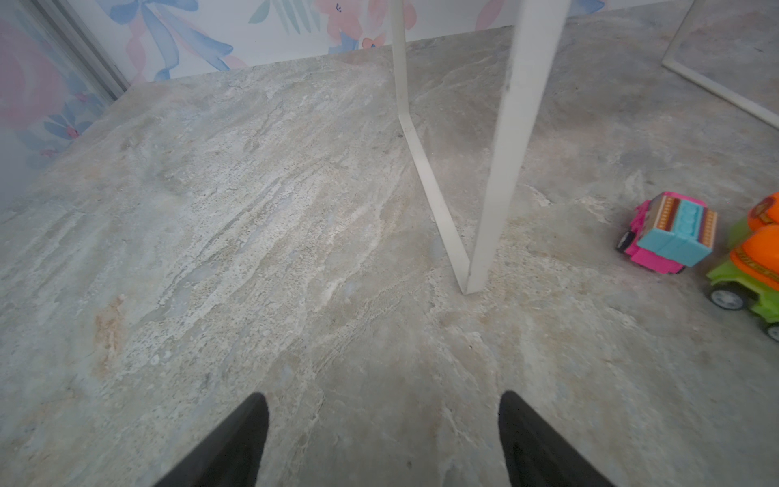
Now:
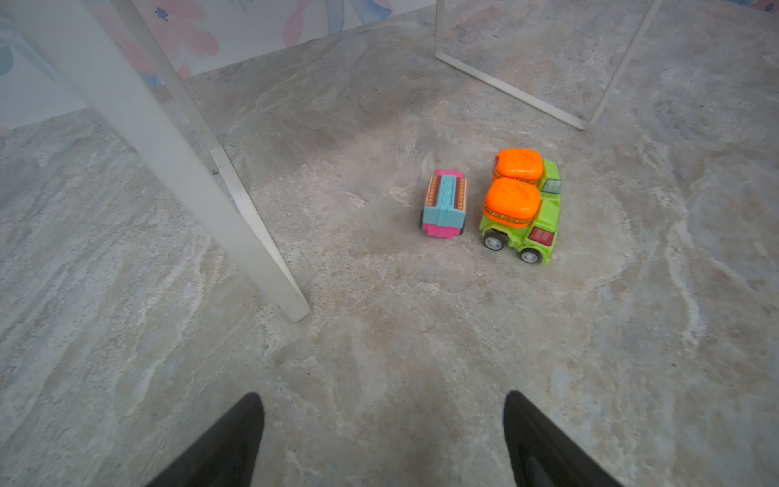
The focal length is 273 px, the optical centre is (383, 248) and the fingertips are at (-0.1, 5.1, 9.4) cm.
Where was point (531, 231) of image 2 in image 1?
out of view
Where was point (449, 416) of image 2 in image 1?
[631, 464]
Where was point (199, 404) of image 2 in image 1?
[369, 328]
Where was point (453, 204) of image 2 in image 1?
[697, 236]
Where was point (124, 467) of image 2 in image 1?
[308, 350]
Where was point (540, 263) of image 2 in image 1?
out of view
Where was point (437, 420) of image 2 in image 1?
[615, 460]
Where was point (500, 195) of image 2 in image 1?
[774, 245]
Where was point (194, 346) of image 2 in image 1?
[370, 279]
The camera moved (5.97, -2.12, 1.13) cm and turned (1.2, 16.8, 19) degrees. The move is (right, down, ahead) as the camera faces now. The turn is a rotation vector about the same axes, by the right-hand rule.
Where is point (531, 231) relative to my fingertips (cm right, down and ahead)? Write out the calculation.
In image 1: out of view, so can't triangulate
Depth ~ 16.4 cm
Right of the camera = (x - centre x) * depth / focal length = (531 - 383) * 16.4 / 273 = 8.9 cm
Down from the camera = (y - centre y) * depth / focal length = (231 - 248) * 16.4 / 273 = -1.0 cm
Offset = (right, down, depth) - fingertips = (8.9, -1.0, 16.4) - (-0.1, 5.1, 9.4) = (9.0, -6.1, 7.0) cm
Between the fingers? no
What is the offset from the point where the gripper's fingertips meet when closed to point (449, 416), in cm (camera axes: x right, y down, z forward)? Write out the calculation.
In image 1: (631, 464)
Lens distortion: small
Corrected for the turn = (631, 464) rotated by (-1.2, -16.8, -19) degrees = (558, 364)
Disparity in x = 558 - 449 = 109 px
Pixels from centre = 558 - 383 = 175 px
Depth = (focal length * move right - pixels from centre * move ahead) / disparity = (273 * 5.97 - 175 * 1.13) / 109 = (1629.81 - 197.75) / 109 = 1432.06 / 109 = 13.1 cm
Right of the camera ~ 3.2 cm
Down from the camera ~ 7.5 cm
Offset = (right, down, depth) - fingertips = (3.2, 7.5, 13.1) - (-0.1, 5.1, 9.4) = (3.3, 2.4, 3.7) cm
Between the fingers? no
